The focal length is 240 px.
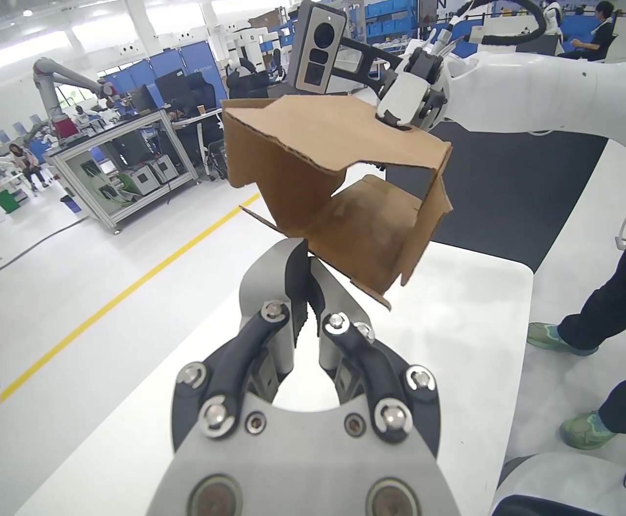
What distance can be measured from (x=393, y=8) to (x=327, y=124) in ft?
24.049

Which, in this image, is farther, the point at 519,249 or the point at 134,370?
the point at 134,370

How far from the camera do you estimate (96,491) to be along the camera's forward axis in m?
0.346

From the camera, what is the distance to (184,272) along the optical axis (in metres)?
1.830

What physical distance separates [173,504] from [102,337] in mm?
2060

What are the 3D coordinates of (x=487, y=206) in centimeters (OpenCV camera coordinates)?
(77.5, -23.2, 96.1)

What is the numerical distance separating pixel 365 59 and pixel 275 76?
17.084 feet

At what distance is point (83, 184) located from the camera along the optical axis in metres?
2.253

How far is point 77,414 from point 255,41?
17.190 ft

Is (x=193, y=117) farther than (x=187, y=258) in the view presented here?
Yes

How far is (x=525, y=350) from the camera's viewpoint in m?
0.967

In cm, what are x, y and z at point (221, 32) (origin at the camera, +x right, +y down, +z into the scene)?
(-199.4, -546.3, 519.1)

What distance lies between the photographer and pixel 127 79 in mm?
5097

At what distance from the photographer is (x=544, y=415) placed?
78.8 centimetres

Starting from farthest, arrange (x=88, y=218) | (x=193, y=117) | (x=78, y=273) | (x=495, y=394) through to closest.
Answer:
(x=88, y=218)
(x=193, y=117)
(x=78, y=273)
(x=495, y=394)

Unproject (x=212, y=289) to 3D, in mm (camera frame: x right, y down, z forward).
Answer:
(-651, 197, 1630)

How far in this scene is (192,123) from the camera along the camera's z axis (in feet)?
9.371

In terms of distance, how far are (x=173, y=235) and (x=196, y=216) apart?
1.062 ft

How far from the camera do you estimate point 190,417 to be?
65 mm

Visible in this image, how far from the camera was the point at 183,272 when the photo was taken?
1.835 m

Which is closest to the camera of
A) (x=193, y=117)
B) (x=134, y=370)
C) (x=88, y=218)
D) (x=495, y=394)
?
(x=495, y=394)

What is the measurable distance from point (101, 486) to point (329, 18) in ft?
2.348

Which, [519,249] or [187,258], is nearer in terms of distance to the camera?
[519,249]
